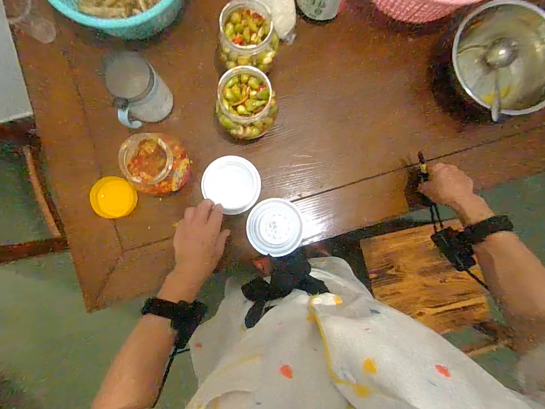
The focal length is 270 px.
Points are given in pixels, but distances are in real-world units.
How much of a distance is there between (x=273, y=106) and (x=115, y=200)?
35.7 cm

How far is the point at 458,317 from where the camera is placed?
85.1 centimetres

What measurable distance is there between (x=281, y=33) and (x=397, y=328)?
54.7 cm

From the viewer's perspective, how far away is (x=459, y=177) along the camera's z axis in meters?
0.463

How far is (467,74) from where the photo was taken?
58.7 centimetres

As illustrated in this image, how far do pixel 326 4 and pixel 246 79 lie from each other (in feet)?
0.724

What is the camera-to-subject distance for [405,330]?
263mm

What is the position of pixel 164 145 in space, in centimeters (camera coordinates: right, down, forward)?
(-16.4, -8.9, 40.5)

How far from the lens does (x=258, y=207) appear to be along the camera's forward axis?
0.513 m

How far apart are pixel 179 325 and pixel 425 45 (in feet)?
2.313

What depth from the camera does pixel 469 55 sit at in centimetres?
58.4

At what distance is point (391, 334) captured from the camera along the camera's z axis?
0.249 meters

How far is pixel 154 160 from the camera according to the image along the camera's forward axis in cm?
45.9

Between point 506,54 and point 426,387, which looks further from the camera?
point 506,54

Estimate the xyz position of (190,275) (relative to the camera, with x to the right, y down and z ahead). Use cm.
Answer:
(-12.6, 11.0, 41.3)

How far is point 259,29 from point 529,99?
21.23 inches

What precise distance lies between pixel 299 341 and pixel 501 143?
1.655ft

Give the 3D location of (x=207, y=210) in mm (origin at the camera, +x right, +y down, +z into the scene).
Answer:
(-109, 11, 447)

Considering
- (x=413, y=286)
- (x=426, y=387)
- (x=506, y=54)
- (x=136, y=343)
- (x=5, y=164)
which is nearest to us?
(x=426, y=387)

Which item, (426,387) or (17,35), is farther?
(17,35)

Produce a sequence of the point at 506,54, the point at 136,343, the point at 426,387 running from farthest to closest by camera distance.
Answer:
1. the point at 506,54
2. the point at 136,343
3. the point at 426,387

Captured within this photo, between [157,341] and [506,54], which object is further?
[506,54]

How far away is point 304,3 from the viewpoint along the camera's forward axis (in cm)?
52.4
